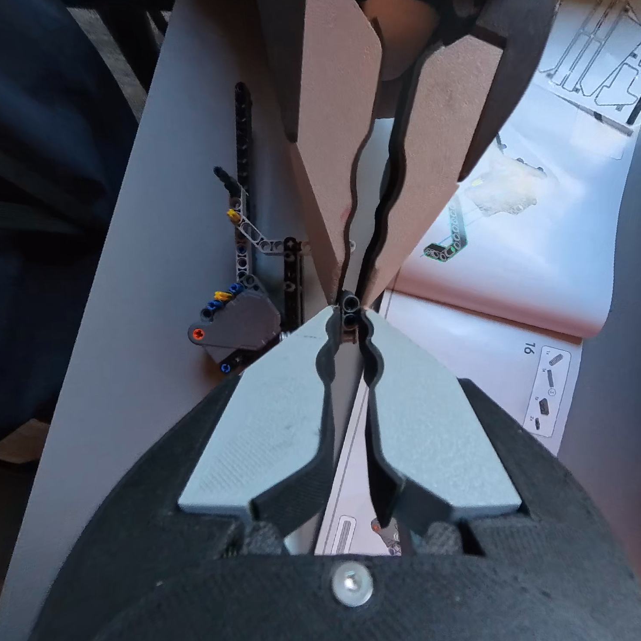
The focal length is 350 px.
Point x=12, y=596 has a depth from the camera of 223 millimetres.
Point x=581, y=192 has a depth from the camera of 218 millimetres.
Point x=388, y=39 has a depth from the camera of 131 millimetres.
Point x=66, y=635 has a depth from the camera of 48 millimetres.
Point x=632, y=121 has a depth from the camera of 222 millimetres.
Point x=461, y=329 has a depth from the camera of 213 millimetres.
